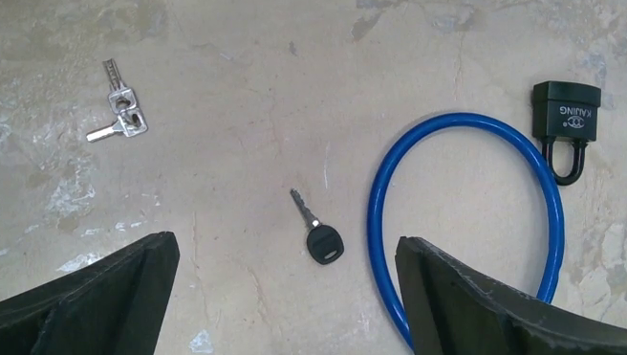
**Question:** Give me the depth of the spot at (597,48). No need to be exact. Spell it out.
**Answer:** Forty centimetres.

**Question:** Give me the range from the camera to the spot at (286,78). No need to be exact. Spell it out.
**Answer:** Thirty-three centimetres.

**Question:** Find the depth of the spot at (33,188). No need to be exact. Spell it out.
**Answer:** Twenty-eight centimetres.

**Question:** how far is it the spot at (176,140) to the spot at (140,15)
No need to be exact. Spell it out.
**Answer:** Ten centimetres.

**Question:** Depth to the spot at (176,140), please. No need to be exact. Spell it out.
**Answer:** Thirty centimetres.

